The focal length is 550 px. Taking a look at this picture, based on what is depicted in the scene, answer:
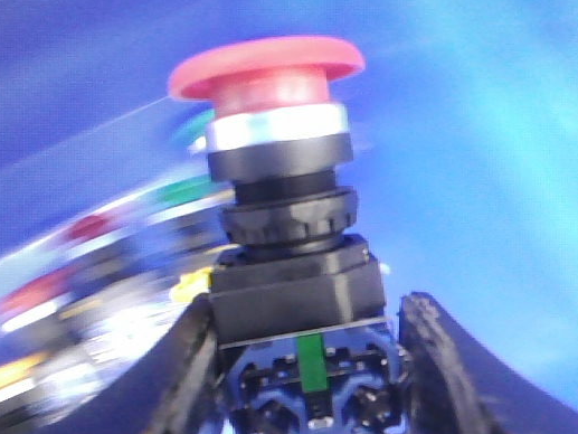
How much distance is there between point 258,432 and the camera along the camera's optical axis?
105mm

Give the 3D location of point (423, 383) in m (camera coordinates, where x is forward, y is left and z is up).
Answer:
(0.098, -0.024, -0.029)

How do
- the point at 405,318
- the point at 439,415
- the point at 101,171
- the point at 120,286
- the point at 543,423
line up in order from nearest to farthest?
the point at 543,423 < the point at 439,415 < the point at 405,318 < the point at 120,286 < the point at 101,171

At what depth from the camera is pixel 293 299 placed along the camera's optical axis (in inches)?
4.10

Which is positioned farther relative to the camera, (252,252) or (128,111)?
(128,111)

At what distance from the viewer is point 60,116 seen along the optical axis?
29.8 cm

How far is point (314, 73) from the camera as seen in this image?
0.105m

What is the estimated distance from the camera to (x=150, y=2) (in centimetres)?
24.8

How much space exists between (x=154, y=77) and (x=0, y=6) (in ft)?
0.349

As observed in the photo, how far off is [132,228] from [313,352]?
0.216 m

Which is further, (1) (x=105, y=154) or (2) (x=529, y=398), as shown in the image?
(1) (x=105, y=154)

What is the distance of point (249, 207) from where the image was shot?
0.107m

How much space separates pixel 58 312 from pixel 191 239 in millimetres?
74

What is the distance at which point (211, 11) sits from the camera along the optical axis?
0.277 metres

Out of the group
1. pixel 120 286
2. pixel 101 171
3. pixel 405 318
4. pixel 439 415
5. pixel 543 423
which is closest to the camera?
pixel 543 423

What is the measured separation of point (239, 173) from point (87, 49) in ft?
0.614

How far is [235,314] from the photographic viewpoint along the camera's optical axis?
10.6 cm

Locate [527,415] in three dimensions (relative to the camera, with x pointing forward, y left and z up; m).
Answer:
(0.069, -0.030, -0.025)

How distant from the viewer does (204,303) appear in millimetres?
113

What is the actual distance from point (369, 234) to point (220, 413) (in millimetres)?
204

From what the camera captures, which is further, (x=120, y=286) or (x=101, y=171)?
(x=101, y=171)

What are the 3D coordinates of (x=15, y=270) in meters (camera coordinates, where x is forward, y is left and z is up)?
(0.313, 0.151, -0.029)

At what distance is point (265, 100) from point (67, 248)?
22.6cm
